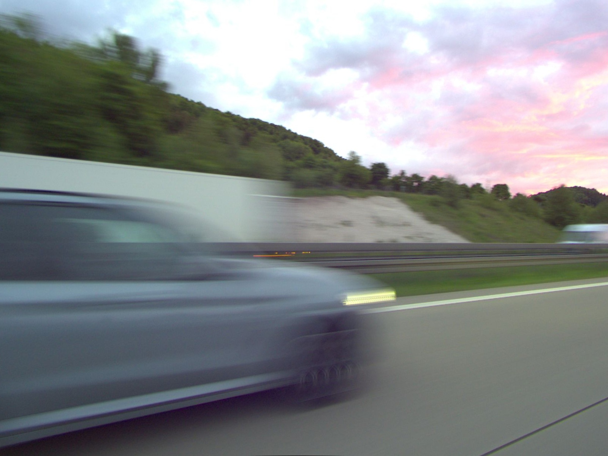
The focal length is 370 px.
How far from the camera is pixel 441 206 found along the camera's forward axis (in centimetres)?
6735

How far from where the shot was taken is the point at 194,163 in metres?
42.0

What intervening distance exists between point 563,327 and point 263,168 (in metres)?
45.8

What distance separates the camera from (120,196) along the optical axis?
547 inches

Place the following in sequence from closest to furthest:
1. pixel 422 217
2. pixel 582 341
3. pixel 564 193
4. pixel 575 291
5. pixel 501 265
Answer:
pixel 582 341 → pixel 575 291 → pixel 501 265 → pixel 422 217 → pixel 564 193

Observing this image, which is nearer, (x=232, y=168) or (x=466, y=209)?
(x=232, y=168)

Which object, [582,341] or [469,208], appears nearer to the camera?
[582,341]

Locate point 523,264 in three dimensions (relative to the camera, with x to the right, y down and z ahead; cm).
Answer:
(722, 116, 1235)

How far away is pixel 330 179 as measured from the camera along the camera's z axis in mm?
69473

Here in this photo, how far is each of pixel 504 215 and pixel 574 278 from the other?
68.0 m

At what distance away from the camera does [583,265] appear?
15.9 m

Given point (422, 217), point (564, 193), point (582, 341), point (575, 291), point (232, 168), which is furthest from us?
point (564, 193)

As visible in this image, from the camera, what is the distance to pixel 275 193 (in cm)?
1735

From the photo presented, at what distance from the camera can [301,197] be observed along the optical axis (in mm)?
18201

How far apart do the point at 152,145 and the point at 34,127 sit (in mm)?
11653

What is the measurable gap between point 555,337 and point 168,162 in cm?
4096

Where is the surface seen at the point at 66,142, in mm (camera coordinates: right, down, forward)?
(-23788, -8219, 37238)

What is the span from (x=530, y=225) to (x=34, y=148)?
78.6m

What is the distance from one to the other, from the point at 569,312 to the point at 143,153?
4564cm

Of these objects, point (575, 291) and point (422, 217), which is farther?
point (422, 217)

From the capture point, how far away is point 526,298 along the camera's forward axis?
29.2 ft

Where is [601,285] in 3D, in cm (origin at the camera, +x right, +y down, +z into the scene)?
(904, 168, 1147)

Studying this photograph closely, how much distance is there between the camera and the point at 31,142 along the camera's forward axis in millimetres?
33774
